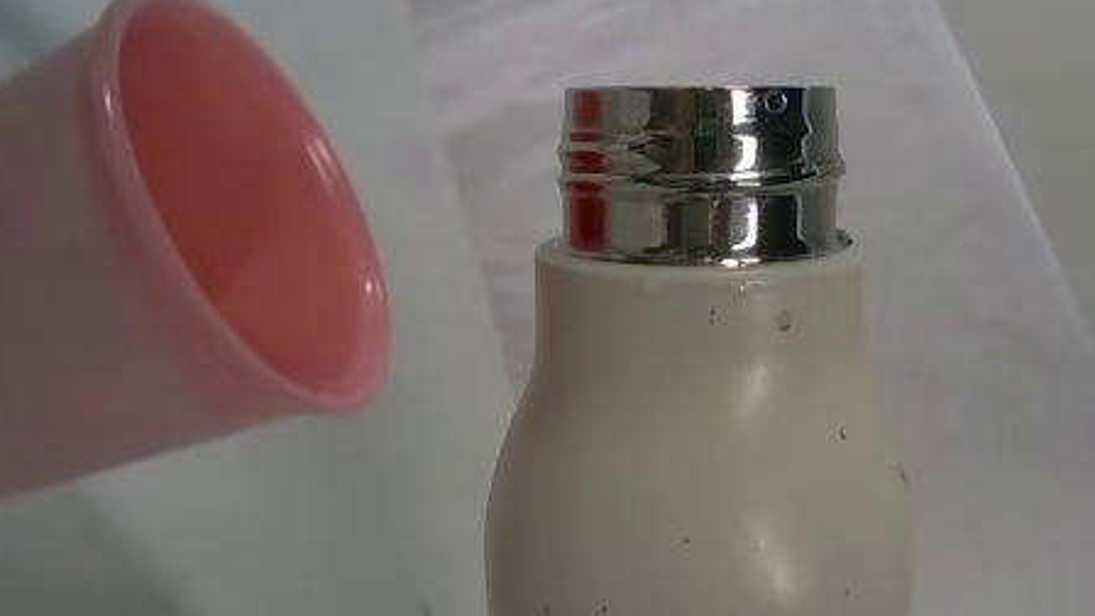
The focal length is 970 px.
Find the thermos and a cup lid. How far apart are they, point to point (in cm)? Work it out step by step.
Thermos: pixel (705, 568), depth ~ 12.7 cm
Cup lid: pixel (125, 248), depth ~ 11.7 cm
Offset in the image plane ~ 8.2 cm
Depth offset = 12.7 - 11.7 = 1.0 cm
Straight-line distance = sqrt(offset in the image plane**2 + depth offset**2) = sqrt(8.2**2 + 1.0**2) = 8.3 cm
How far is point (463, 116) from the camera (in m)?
0.630
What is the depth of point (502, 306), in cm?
59.9
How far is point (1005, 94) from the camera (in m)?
0.811
